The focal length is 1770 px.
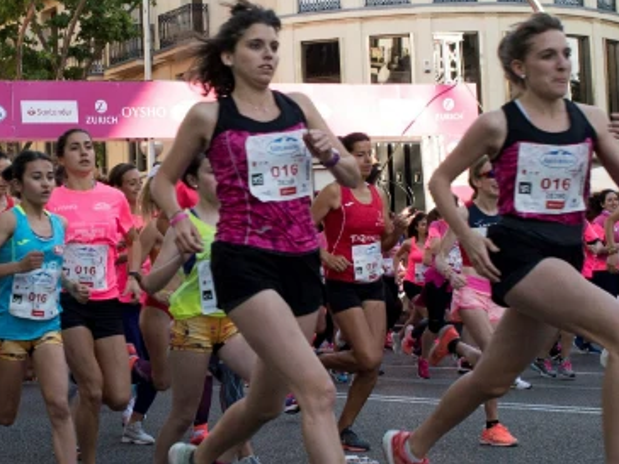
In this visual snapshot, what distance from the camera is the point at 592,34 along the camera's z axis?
4398 centimetres

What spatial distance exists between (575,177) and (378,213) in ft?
12.6

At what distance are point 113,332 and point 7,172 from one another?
2.84 m

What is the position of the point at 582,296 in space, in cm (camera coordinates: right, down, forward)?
(93, 22, 630)

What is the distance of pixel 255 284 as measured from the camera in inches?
245

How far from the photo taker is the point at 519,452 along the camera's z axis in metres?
9.83

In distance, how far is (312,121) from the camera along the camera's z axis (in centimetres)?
652

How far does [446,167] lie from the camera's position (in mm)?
6779

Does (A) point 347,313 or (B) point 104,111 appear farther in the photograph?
(B) point 104,111

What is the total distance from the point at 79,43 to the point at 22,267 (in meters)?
39.2

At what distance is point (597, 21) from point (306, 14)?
7.26m

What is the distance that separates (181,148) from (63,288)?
6.95 ft

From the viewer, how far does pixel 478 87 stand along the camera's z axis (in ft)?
141

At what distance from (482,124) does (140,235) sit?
3.67 meters

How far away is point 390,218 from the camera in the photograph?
1090 cm

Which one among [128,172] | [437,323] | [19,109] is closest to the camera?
[128,172]

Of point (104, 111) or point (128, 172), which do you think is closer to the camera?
point (128, 172)

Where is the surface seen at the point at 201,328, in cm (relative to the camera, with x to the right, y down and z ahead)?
(-50, 44, 812)

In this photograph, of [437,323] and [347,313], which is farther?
[437,323]

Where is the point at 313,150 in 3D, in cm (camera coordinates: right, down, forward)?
(1, -29, 631)

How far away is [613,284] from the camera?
49.5 feet

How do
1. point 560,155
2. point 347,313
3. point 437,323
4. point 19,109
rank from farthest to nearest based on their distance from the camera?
point 19,109 > point 437,323 > point 347,313 > point 560,155

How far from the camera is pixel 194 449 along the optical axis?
7.17 m
